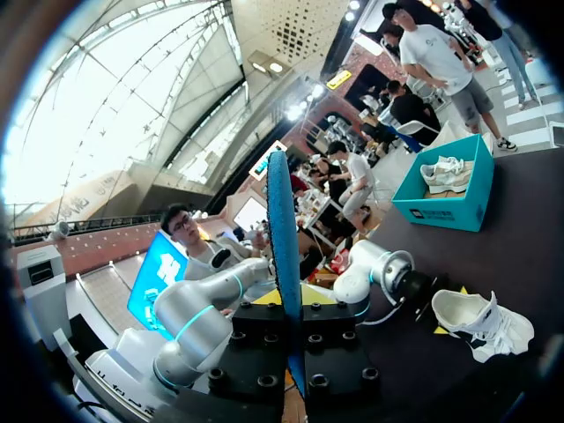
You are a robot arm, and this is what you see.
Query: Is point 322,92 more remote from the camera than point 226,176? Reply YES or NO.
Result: NO
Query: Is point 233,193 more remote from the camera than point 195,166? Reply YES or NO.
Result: YES
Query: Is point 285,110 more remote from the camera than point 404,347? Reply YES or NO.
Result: YES
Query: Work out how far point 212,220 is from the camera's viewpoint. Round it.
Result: 22 ft
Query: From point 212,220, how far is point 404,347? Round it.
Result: 24 ft
